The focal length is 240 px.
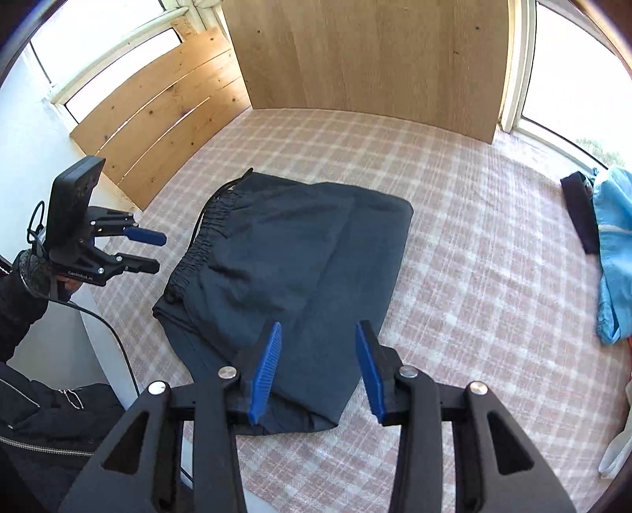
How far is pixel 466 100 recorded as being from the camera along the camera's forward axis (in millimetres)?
291

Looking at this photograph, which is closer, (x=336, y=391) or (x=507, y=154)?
(x=336, y=391)

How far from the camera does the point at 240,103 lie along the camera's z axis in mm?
613

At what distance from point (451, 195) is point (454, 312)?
173 millimetres

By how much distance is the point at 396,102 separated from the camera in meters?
0.39

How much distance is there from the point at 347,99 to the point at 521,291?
0.48 m

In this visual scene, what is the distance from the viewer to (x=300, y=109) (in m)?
0.51

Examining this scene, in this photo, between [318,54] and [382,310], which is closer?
[382,310]

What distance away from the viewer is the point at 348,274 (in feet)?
0.83

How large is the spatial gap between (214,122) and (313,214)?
54.2cm

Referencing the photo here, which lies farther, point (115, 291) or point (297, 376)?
point (115, 291)

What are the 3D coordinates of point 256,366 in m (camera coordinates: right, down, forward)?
(-0.022, 0.037, 0.082)

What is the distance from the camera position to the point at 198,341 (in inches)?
10.24

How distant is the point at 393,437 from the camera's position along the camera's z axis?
190 mm

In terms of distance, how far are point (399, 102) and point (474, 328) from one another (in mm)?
422

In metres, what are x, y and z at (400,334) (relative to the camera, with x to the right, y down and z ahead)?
(0.089, 0.074, 0.241)

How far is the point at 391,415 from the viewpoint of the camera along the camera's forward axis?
6.3cm
